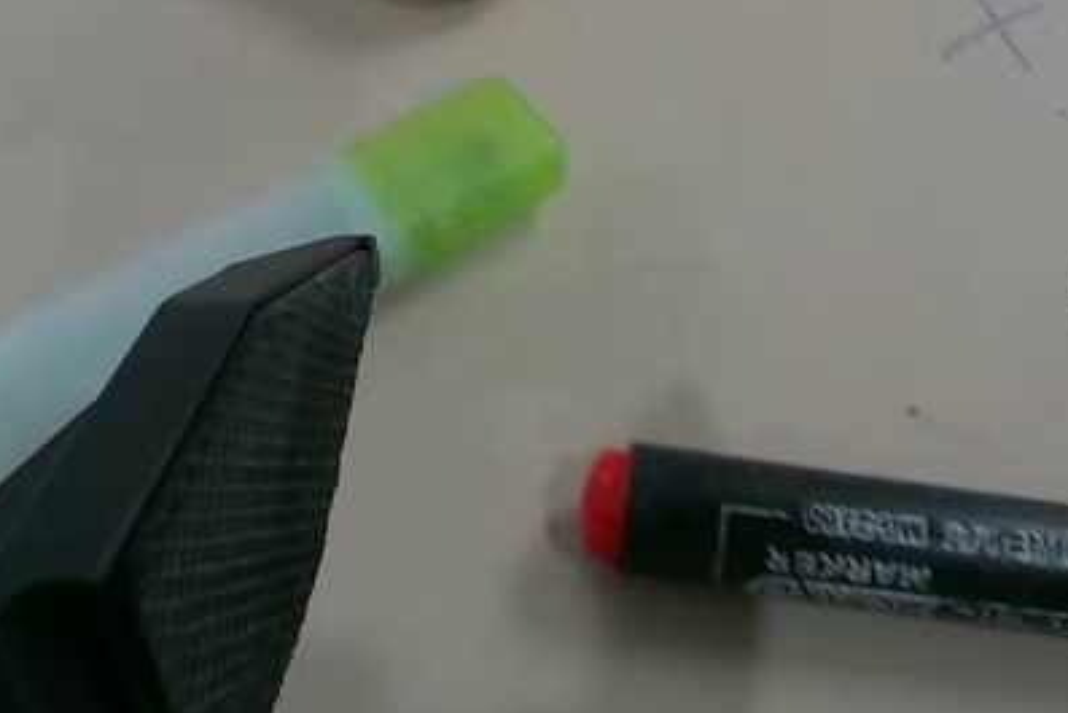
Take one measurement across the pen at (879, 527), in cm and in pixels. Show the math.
Actual span ≈ 1.9 cm
Edge pixels: (868, 607), (886, 479)
Span in pixels = √((886 − 868)² + (607 − 479)²) = 129 px
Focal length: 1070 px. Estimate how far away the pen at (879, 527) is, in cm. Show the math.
Depth = focal length × actual span ÷ span in pixels = 1070 × 1.9 ÷ 129 = 15.8 cm
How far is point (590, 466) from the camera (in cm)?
18.0
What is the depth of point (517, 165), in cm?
19.8
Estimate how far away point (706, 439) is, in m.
0.18
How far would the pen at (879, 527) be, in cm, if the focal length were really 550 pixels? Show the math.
Depth = focal length × actual span ÷ span in pixels = 550 × 1.9 ÷ 129 = 8.1 cm
